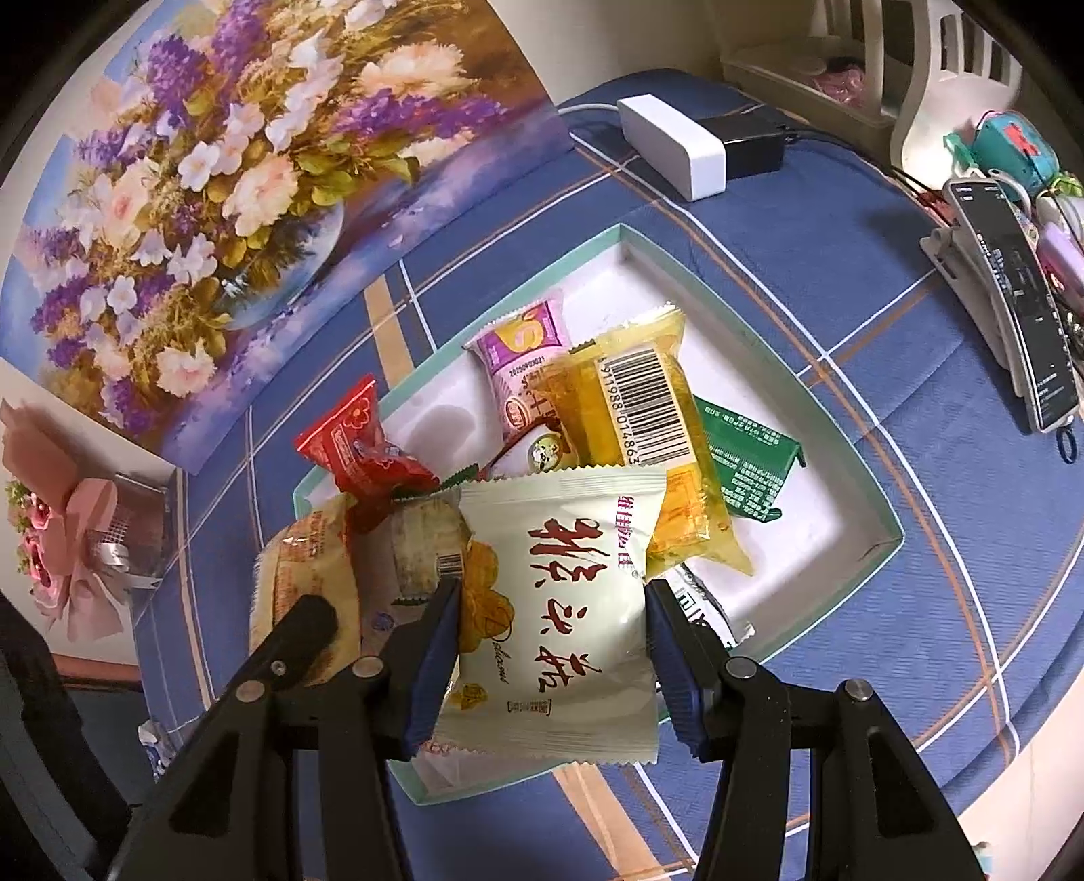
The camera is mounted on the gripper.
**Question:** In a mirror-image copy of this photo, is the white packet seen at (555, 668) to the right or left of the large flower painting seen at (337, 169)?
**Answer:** left

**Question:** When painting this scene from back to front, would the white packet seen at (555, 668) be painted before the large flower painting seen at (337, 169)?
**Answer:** no

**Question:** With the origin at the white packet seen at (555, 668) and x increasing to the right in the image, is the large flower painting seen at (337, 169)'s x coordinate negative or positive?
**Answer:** negative

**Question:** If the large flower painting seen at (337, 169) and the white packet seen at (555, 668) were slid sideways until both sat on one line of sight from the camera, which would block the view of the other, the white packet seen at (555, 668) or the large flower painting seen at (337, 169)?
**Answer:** the white packet

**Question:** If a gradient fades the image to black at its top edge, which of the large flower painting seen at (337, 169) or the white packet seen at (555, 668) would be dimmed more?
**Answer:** the large flower painting

